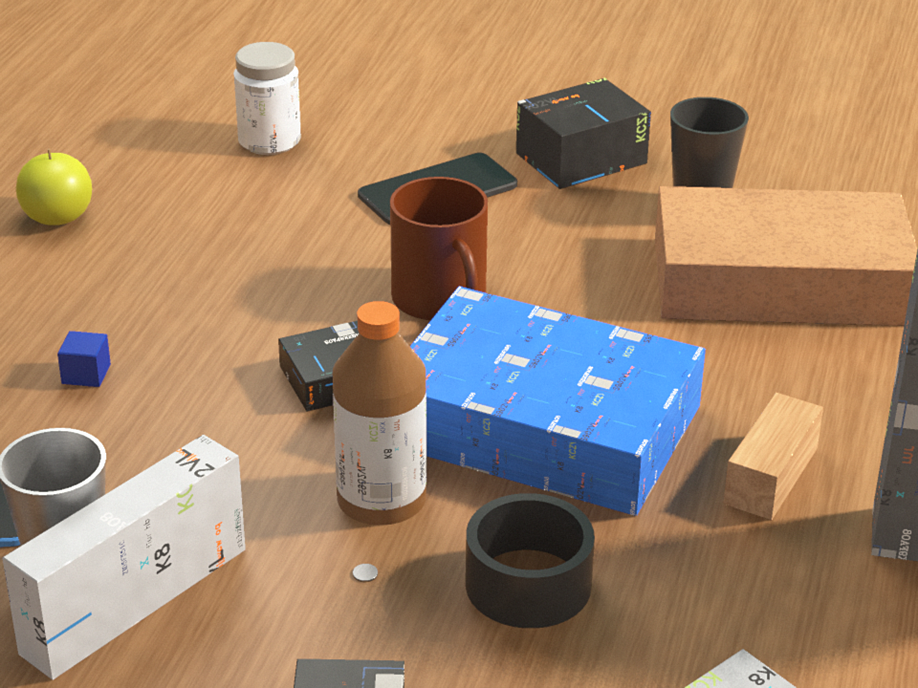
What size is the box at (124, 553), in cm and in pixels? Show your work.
Actual span ≈ 18.9 cm
Opposite edges: (14, 627), (239, 477)
Span in pixels = √((239 - 14)² + (627 - 477)²) = 270 px
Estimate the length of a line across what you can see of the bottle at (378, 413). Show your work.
Actual span ≈ 6.6 cm
Opposite edges: (334, 414), (425, 412)
Span in pixels = √((425 - 334)² + (414 - 412)²) = 91 px
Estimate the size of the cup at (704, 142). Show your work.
Actual span ≈ 6.5 cm
Opposite edges: (671, 142), (743, 142)
Span in pixels = 743 - 671 = 72 px
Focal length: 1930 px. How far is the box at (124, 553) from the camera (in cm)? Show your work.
Depth = focal length · actual span / span in pixels = 1930 · 18.9 / 270 = 135.1 cm
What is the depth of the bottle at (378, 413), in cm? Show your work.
Depth = focal length · actual span / span in pixels = 1930 · 6.6 / 91 = 140.0 cm
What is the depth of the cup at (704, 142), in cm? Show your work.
Depth = focal length · actual span / span in pixels = 1930 · 6.5 / 72 = 174.2 cm
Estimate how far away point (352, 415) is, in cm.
139.8
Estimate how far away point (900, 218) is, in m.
1.71
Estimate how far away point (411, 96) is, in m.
2.01
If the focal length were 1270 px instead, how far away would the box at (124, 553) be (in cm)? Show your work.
Depth = focal length · actual span / span in pixels = 1270 · 18.9 / 270 = 88.9 cm
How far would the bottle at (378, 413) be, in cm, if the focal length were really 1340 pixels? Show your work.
Depth = focal length · actual span / span in pixels = 1340 · 6.6 / 91 = 97.2 cm
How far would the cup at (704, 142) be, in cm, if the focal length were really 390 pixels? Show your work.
Depth = focal length · actual span / span in pixels = 390 · 6.5 / 72 = 35.2 cm
